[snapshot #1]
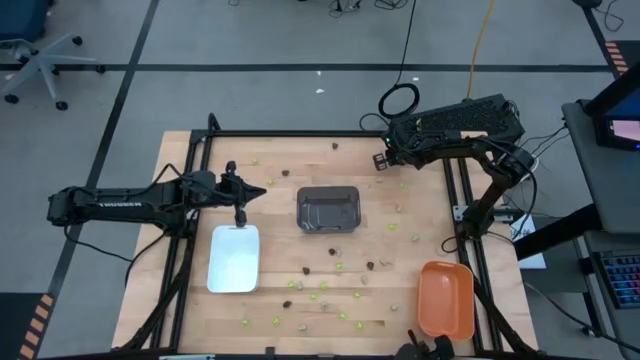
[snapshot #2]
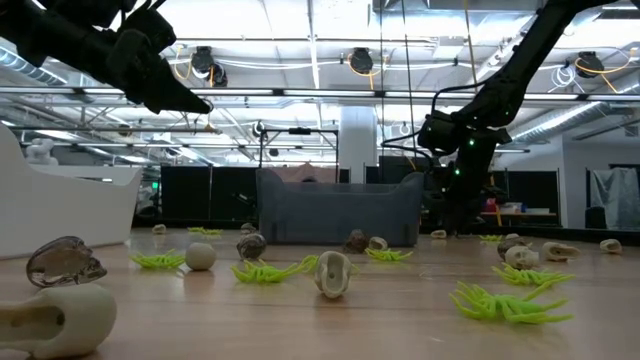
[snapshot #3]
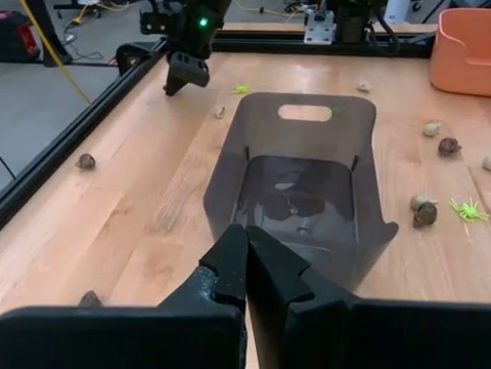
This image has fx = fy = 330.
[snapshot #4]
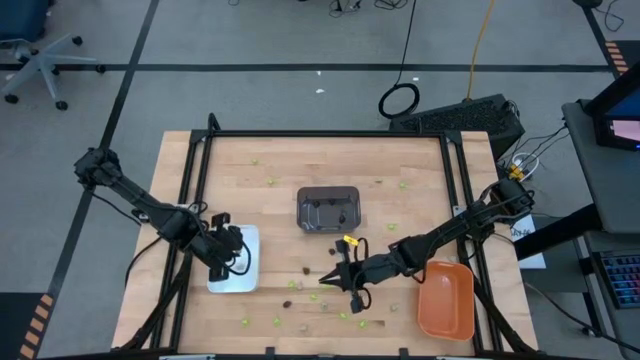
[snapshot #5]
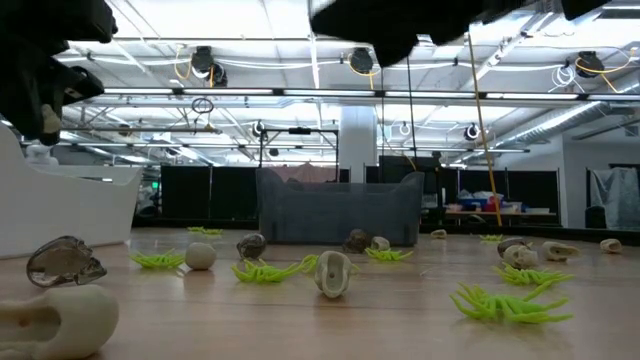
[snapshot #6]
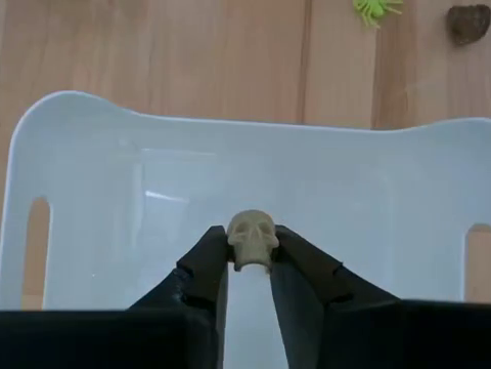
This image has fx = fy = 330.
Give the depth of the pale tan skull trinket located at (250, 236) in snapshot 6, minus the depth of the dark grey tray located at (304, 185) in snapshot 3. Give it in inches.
-11.0
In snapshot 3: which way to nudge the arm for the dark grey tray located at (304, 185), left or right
right
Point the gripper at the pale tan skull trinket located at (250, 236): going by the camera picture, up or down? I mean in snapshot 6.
up
